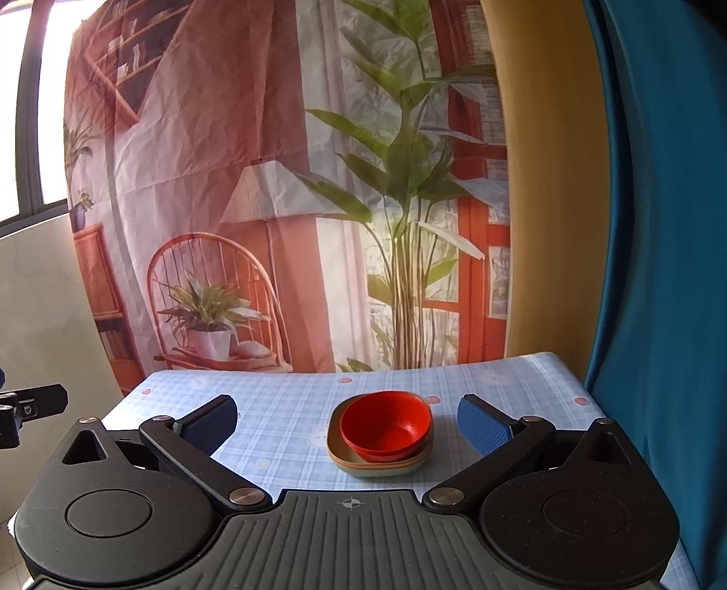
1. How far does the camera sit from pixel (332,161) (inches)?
That's 24.6 in.
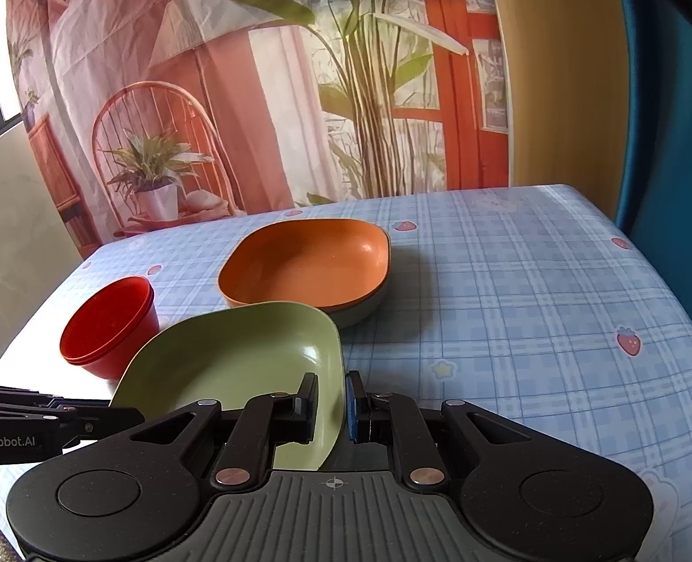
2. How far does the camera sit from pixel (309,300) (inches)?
That's 12.0 in.
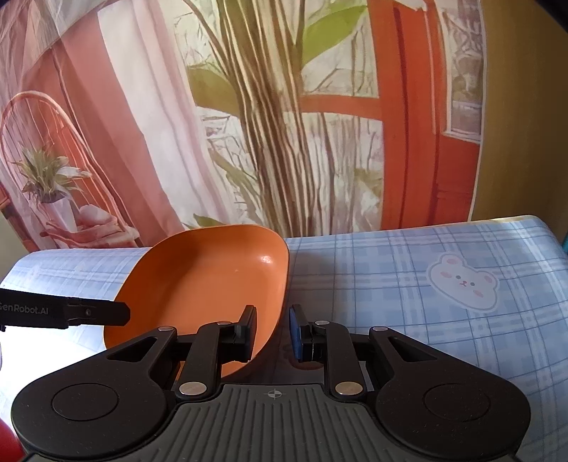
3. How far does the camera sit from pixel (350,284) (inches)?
That's 8.0 in.
